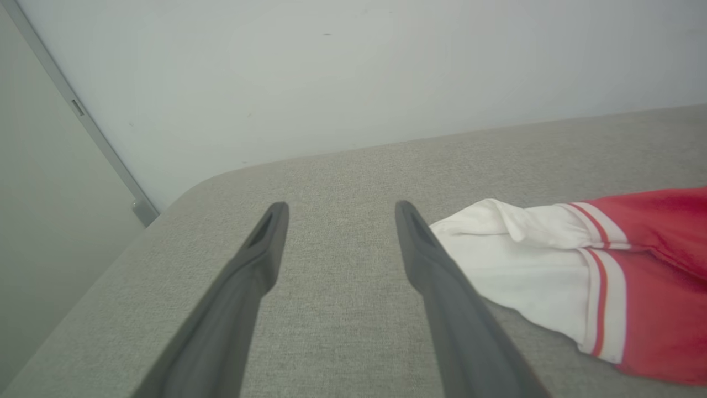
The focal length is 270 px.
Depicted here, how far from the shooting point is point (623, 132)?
31.2cm

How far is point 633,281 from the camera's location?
15.0cm

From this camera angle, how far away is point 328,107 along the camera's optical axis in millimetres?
574

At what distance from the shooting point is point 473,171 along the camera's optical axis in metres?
0.304

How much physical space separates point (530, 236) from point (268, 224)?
178 millimetres

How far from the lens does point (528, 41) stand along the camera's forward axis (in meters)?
0.472

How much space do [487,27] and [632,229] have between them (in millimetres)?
439

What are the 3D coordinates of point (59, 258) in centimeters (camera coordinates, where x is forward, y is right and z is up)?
(54.5, -61.9, -14.3)

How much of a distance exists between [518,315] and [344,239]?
0.145 m

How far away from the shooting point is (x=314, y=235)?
0.269 metres

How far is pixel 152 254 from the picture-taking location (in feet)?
1.043

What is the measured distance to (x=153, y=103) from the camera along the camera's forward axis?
603mm

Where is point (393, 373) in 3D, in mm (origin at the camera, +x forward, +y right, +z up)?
(159, 25, -109)

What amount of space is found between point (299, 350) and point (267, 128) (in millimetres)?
524

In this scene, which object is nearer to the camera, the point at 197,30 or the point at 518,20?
the point at 518,20

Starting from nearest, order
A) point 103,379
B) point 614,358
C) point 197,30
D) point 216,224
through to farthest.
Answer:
1. point 614,358
2. point 103,379
3. point 216,224
4. point 197,30

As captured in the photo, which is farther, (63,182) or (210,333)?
(63,182)

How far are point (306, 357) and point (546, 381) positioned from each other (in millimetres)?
140

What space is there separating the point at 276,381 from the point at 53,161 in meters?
0.722

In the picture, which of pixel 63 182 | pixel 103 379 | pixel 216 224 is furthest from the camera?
pixel 63 182

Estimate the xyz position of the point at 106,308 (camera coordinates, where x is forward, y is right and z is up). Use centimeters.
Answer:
(26.0, -24.3, -11.8)

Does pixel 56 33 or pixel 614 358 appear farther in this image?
pixel 56 33

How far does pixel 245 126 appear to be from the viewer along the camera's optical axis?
61.6cm
